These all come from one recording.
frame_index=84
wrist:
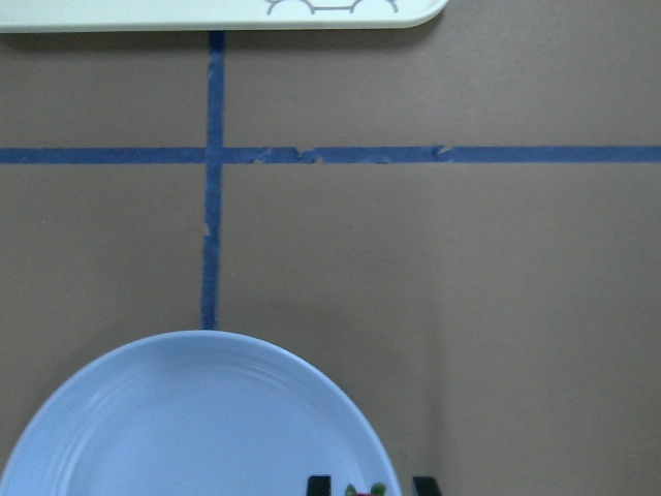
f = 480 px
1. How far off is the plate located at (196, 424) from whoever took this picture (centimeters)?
25.6
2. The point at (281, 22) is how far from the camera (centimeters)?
27.6
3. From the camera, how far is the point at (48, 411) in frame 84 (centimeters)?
24.0
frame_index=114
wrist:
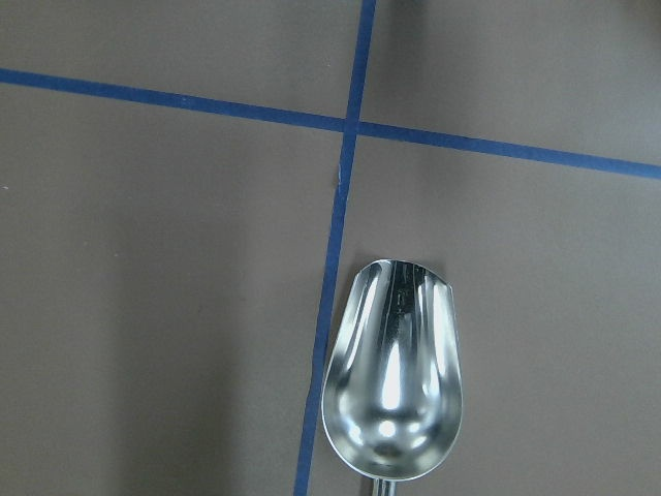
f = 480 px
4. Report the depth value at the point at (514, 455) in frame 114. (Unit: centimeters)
37.2
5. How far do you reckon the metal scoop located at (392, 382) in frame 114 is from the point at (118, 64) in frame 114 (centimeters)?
30.3
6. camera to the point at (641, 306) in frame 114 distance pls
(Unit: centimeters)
37.3
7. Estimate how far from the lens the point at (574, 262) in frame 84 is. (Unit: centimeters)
26.4
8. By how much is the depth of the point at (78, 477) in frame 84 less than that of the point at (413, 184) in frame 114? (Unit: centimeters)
10.9
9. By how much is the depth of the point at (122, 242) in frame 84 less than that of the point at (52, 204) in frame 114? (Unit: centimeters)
7.3
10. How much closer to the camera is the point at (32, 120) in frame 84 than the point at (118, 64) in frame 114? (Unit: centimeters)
6.0
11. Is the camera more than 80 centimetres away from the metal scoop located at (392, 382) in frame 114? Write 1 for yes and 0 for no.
0
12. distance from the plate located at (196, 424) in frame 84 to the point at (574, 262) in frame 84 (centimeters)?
22.4
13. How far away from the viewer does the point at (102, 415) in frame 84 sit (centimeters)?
25.2
